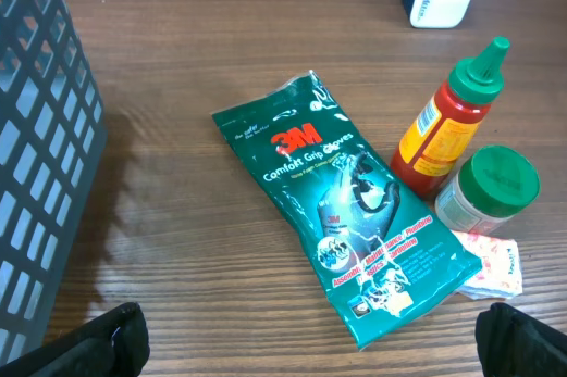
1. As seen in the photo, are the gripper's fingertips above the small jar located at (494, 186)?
no
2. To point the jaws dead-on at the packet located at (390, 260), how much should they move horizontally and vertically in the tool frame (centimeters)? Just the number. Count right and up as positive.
7, -12
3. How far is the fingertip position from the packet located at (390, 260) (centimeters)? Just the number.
24
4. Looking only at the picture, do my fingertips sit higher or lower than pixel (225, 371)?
higher
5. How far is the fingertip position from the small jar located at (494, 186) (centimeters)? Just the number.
27
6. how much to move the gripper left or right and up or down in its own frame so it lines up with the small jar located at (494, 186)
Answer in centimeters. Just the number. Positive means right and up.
16, -6
